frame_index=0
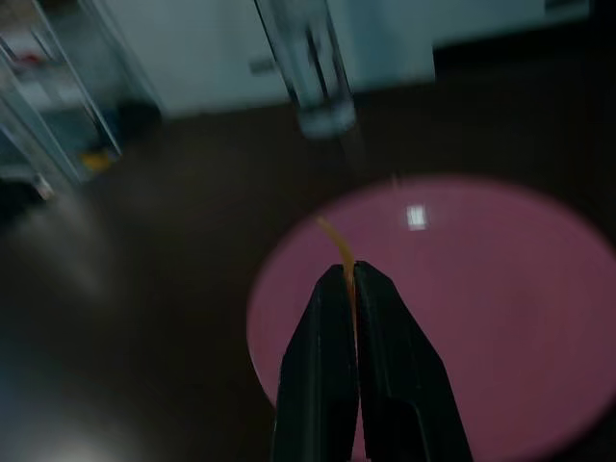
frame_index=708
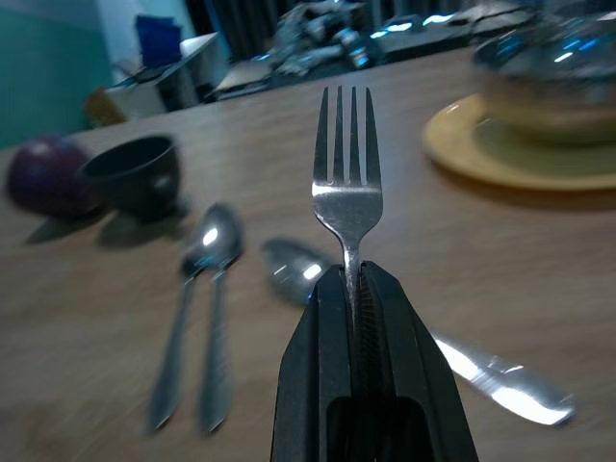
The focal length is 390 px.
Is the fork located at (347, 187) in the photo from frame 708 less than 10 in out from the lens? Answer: yes
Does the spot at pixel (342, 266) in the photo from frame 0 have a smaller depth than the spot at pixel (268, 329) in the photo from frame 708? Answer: yes
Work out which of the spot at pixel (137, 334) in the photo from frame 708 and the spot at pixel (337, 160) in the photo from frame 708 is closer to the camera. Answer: the spot at pixel (337, 160) in the photo from frame 708
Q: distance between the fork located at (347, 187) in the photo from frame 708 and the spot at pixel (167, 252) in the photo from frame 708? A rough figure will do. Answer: ~8 in
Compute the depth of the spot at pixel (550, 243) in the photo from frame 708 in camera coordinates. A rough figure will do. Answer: ~9 in
